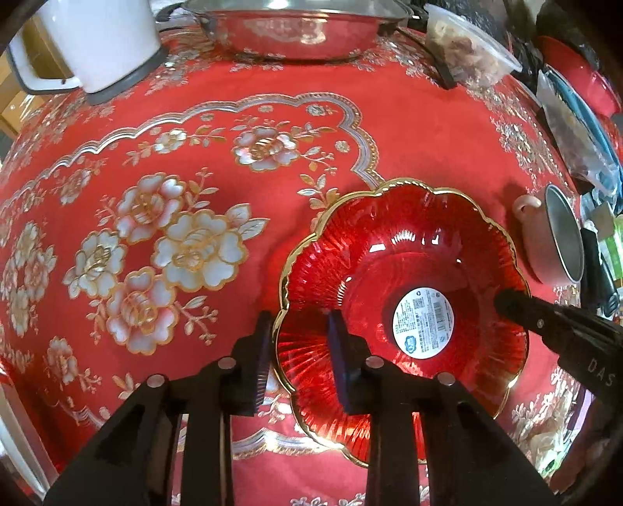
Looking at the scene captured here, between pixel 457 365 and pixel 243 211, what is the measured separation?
17.1 centimetres

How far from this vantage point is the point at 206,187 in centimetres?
15.4

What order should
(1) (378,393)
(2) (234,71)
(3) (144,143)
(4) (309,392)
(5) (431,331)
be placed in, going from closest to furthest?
(1) (378,393), (4) (309,392), (5) (431,331), (3) (144,143), (2) (234,71)

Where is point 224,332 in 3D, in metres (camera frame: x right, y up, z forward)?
(-0.044, -0.045, 0.131)

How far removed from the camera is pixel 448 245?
0.135 metres

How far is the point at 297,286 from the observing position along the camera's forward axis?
0.116 meters

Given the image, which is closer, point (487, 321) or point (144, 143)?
point (487, 321)

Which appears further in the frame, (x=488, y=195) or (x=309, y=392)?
(x=488, y=195)

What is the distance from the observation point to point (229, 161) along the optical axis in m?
0.160

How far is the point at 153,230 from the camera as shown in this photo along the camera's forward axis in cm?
14.4

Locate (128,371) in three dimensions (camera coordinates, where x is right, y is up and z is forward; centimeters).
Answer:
(-11.6, -7.9, 11.8)

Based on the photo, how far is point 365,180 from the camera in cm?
16.1

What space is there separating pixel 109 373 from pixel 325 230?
7.03 inches

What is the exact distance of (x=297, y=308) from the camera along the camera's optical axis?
11.6 cm

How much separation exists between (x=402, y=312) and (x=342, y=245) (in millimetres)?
55

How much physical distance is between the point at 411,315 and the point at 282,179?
0.121 metres

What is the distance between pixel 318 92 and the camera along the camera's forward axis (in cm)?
18.5

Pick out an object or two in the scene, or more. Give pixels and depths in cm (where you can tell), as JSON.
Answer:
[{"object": "red tablecloth", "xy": [194, 175], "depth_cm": 15.6}, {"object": "clear plastic tub", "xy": [467, 51]}, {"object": "lidded steel pan", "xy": [292, 30]}, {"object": "white kettle", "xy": [97, 42]}, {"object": "pink-handled steel bowl", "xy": [552, 245]}]
